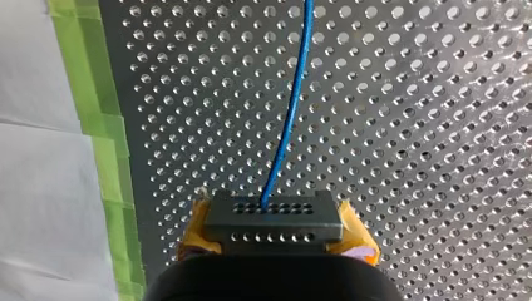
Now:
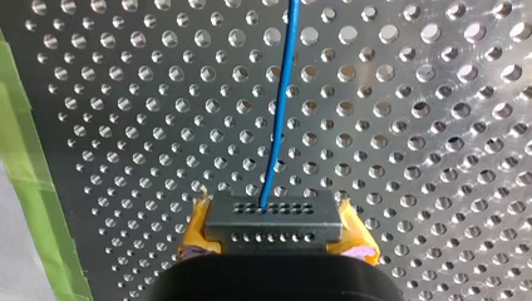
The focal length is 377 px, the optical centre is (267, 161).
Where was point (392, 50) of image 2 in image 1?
[358, 140]
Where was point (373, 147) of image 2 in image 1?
[347, 192]
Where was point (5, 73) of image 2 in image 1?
[115, 134]
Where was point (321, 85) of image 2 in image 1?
[318, 155]
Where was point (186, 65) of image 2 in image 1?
[236, 139]
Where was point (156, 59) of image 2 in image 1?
[218, 134]
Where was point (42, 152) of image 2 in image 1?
[130, 183]
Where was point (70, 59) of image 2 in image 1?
[162, 129]
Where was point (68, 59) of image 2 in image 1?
[160, 129]
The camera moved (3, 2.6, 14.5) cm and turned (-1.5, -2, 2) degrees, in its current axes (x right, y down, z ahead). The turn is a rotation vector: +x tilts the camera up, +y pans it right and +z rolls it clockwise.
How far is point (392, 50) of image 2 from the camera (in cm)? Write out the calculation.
Match in image 1: (358, 140)
Lens distortion: small
Without the rotation = (358, 140) rotated by (1.5, 2, -2) degrees = (371, 126)
Parallax in y = 126 − 50 = 76 px
Pixels from centre = 126 − 161 = -35 px
Depth = (focal length × move down − pixels from centre × move ahead) ÷ parallax = (377 × 2.6 − (-35) × 14.5) ÷ 76 = (980.2 − (-507.5)) ÷ 76 = 1487.7 ÷ 76 = 19.6 cm
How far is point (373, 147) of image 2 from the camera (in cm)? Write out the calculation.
Match in image 1: (347, 192)
Lens distortion: small
Without the rotation = (347, 192) rotated by (1.5, 2, -2) degrees = (362, 179)
Parallax in y = 179 − 147 = 32 px
Pixels from centre = 179 − 161 = 18 px
Depth = (focal length × move down − pixels from centre × move ahead) ÷ parallax = (377 × 2.6 − 18 × 14.5) ÷ 32 = (980.2 − 261) ÷ 32 = 719.2 ÷ 32 = 22.5 cm
